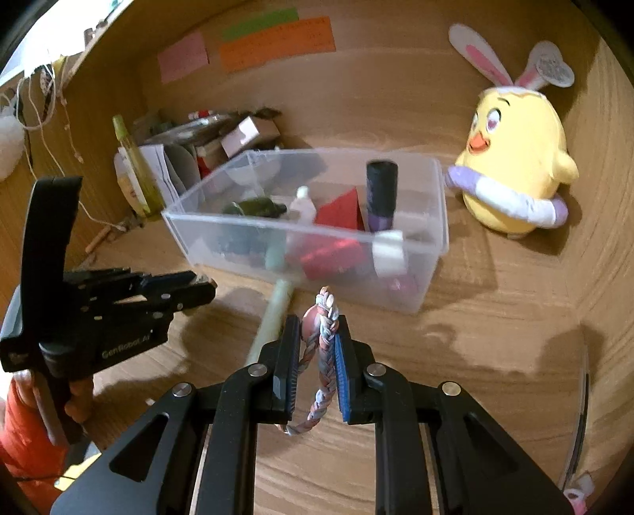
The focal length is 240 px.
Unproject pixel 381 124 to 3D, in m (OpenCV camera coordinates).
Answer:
(0.105, -0.212, 0.321)

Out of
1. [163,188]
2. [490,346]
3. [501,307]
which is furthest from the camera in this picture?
[163,188]

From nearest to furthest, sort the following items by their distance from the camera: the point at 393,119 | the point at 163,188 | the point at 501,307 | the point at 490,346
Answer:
1. the point at 490,346
2. the point at 501,307
3. the point at 393,119
4. the point at 163,188

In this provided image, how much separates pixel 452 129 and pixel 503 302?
26.1 centimetres

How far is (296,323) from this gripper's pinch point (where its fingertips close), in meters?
0.021

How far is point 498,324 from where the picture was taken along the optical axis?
0.157 metres

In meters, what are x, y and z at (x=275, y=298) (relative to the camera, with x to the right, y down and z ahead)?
(-0.031, 0.029, 0.202)

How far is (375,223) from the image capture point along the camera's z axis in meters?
0.209

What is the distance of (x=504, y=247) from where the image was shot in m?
0.217

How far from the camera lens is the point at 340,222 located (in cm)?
22.9

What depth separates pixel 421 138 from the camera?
1.025 ft

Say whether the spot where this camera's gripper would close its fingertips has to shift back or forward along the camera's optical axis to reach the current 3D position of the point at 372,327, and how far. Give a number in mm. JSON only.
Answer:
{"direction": "forward", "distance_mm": 54}

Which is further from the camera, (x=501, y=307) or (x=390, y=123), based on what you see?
(x=390, y=123)

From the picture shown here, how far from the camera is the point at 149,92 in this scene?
37.7 cm

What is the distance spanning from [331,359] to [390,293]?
91mm

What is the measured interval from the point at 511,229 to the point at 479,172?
0.075m

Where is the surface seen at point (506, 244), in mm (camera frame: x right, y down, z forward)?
(227, -22, 221)

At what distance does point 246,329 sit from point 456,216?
0.902 feet

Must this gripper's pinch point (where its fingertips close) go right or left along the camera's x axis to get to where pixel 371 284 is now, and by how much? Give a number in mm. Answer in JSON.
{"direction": "right", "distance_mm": 42}

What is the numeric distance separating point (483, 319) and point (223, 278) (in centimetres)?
25.4

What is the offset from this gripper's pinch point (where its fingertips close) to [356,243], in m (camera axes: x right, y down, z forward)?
(0.026, -0.049, 0.023)

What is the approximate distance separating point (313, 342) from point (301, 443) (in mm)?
77

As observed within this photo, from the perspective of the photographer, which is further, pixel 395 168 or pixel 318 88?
pixel 318 88

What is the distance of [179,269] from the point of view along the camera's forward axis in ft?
0.893

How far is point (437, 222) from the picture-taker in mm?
163

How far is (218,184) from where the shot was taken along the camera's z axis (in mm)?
280

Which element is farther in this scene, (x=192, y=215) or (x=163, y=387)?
(x=192, y=215)
